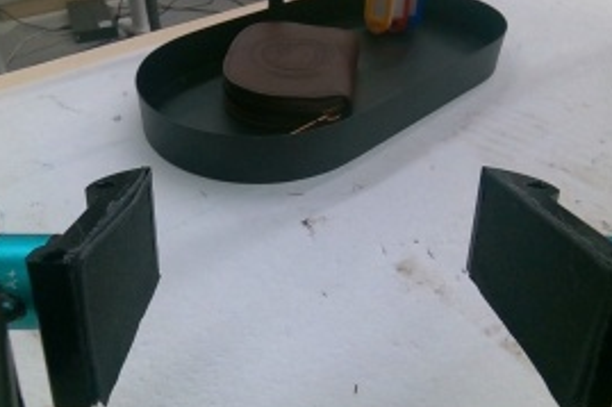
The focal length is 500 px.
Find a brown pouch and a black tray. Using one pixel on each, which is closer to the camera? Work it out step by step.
Brown pouch: at (290, 60), depth ≈ 31.8 cm
Black tray: at (192, 133), depth ≈ 25.8 cm
Comparison: 25.8 < 31.8
Closer to the camera: black tray
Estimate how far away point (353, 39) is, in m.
0.35
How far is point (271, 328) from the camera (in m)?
0.20
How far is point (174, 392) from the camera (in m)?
0.18
